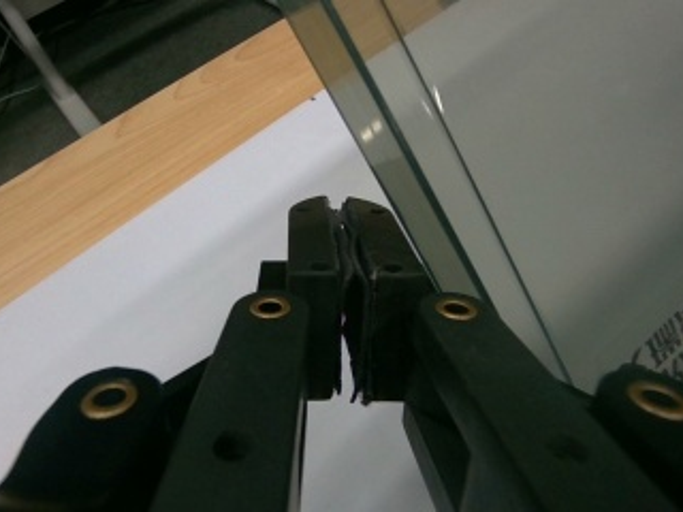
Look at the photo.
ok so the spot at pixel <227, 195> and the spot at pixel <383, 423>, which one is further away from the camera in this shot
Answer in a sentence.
In this photo, of the spot at pixel <227, 195> and the spot at pixel <383, 423>, the more distant one is the spot at pixel <227, 195>.

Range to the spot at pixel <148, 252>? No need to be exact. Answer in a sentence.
The camera's distance to the spot at pixel <148, 252> comes out to 18 centimetres.

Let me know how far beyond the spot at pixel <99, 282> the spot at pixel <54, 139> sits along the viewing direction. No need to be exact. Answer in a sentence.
Relative to the camera, the spot at pixel <54, 139> is deeper than the spot at pixel <99, 282> by 110 centimetres.

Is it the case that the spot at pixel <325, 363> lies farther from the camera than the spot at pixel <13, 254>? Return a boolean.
false

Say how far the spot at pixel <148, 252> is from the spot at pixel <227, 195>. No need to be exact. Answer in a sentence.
The actual distance between the spot at pixel <148, 252> and the spot at pixel <227, 195> is close to 4 centimetres.

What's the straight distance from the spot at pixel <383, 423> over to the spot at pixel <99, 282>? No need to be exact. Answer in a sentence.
A straight line from the spot at pixel <383, 423> to the spot at pixel <99, 282> would be 12 centimetres long.

